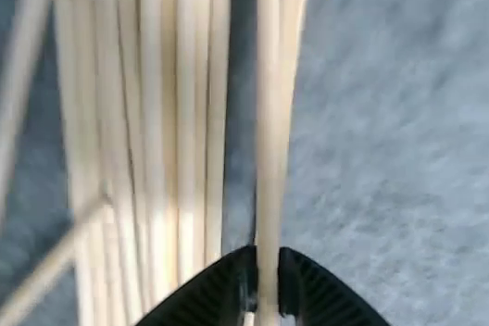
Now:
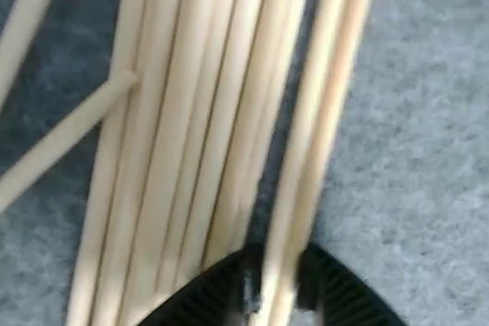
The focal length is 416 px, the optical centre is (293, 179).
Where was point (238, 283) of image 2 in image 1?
on the gripper
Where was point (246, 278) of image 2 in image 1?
on the gripper
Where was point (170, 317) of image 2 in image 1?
on the gripper
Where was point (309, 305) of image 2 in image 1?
on the gripper
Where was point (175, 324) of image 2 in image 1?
on the gripper
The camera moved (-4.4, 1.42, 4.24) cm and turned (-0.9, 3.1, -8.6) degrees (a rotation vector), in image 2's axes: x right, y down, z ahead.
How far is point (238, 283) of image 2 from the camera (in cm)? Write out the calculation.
Same point in image 1: it moves with the camera, so can't triangulate
Depth by eye ≈ 10.5 cm
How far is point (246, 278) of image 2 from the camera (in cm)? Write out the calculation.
Same point in image 1: it moves with the camera, so can't triangulate
Depth by eye ≈ 10.9 cm
